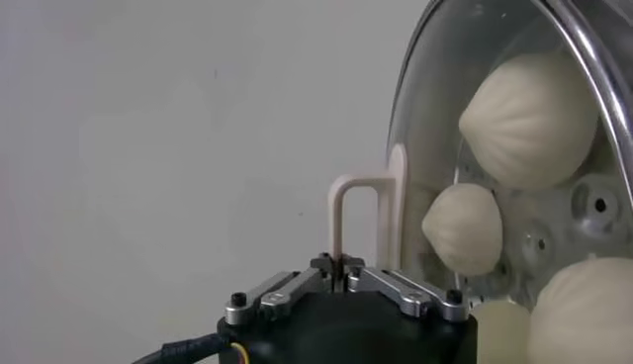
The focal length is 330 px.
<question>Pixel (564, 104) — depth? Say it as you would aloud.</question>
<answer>seven inches</answer>
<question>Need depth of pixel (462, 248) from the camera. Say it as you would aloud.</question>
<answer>ten inches</answer>
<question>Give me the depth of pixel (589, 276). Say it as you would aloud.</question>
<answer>six inches</answer>
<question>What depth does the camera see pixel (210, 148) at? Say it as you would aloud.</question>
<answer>twenty inches</answer>
